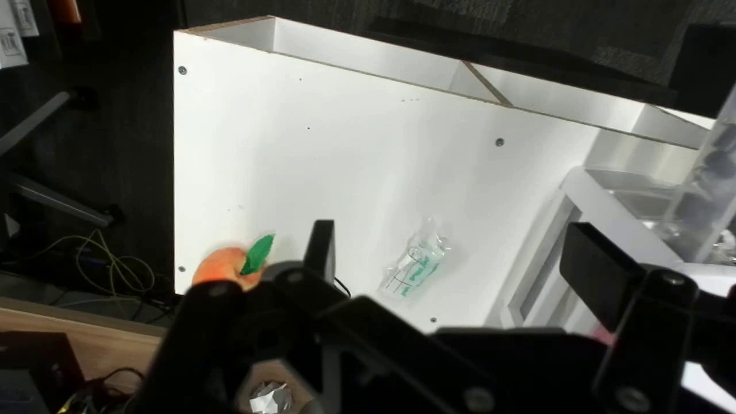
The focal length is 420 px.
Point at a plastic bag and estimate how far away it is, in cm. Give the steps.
Pixel: (417, 264)
Opposite edges: (404, 253), (433, 273)
Size in pixels = √((433 - 404)² + (273 - 253)²) = 35 px
Actual size ≈ 3.8 cm
Depth = focal length × actual size / size in pixels = 420 × 3.8 / 35 = 45.6 cm
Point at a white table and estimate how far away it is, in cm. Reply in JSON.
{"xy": [345, 144], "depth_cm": 39.4}
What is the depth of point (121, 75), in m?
1.150
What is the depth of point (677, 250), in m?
0.276
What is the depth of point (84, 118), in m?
1.205
